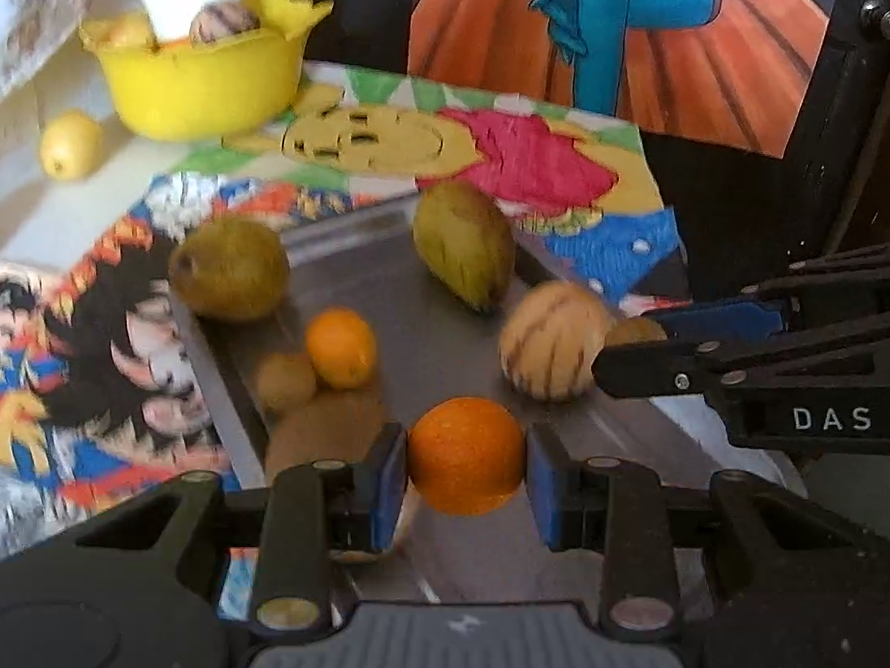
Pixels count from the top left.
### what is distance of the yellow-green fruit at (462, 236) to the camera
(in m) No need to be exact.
roughly 0.31 meters

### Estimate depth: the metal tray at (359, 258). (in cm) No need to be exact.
roughly 35 centimeters

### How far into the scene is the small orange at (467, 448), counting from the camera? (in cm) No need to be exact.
roughly 14 centimeters

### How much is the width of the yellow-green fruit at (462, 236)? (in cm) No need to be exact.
roughly 7 centimeters

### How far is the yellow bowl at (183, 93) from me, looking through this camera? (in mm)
roughly 400 millimeters

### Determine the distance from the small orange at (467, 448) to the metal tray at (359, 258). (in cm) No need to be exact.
roughly 23 centimeters

